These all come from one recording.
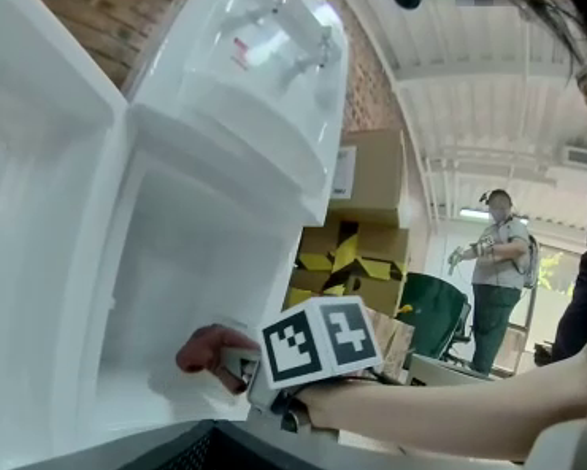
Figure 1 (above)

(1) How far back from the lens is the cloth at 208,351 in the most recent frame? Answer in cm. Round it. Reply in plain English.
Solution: 26 centimeters or so.
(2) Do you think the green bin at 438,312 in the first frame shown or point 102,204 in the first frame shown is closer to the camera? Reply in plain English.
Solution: Should be point 102,204 in the first frame shown.
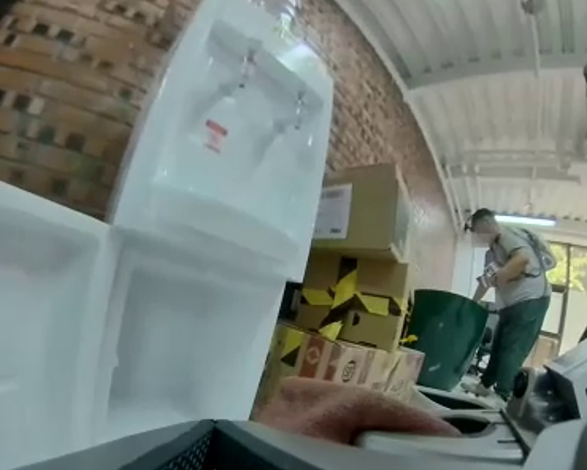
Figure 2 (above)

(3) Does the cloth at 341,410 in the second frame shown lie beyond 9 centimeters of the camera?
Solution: Yes.
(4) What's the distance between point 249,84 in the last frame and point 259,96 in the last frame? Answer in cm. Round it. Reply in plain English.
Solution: ~2 centimeters
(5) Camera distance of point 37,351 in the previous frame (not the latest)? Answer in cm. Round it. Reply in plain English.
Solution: Somewhere near 9 centimeters.
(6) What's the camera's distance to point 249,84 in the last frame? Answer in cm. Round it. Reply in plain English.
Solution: Roughly 37 centimeters.
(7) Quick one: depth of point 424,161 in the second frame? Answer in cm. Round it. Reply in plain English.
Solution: Estimated at 293 centimeters.
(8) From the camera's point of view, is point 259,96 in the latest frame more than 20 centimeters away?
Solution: Yes.
